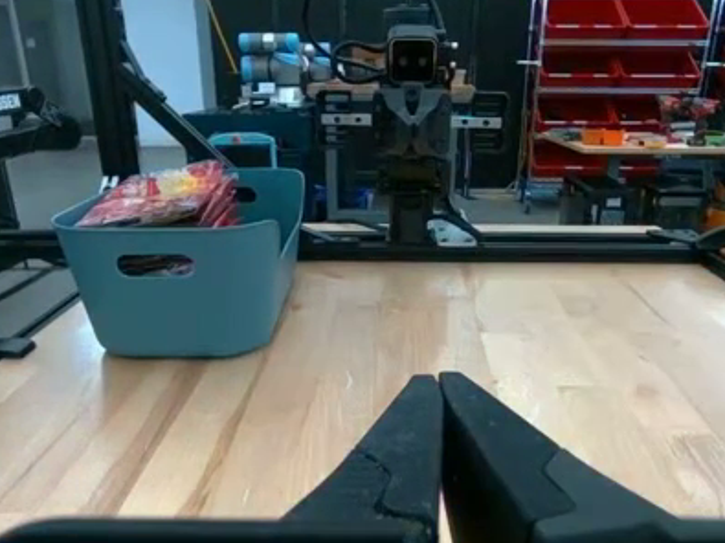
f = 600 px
Query: How far away from the viewer does pixel (x=621, y=59) sit (centimetres)?
Result: Estimated at 379.8 centimetres.
Query: I want to know how far pixel (x=103, y=43) is from the camera. (in centimetres)
Result: 68.4 centimetres, roughly.
Query: Length of the straight line joining pixel (x=131, y=386) and pixel (x=103, y=43) (centimetres)?
Result: 42.5 centimetres
Query: What's the straight distance from pixel (x=610, y=490) over to pixel (x=621, y=59) (centimetres)?
Result: About 429.8 centimetres.
Query: What is the distance between the camera and pixel (x=676, y=259) (centimetres)?
Result: The camera is 72.9 centimetres from pixel (x=676, y=259).
Query: Work out how far pixel (x=610, y=490) is from the camera's viewpoint. (in centimetres)
Result: Roughly 6.2 centimetres from the viewpoint.
Query: Could you estimate how far pixel (x=171, y=432) is from the camera (centimetres)?
Result: Estimated at 40.4 centimetres.
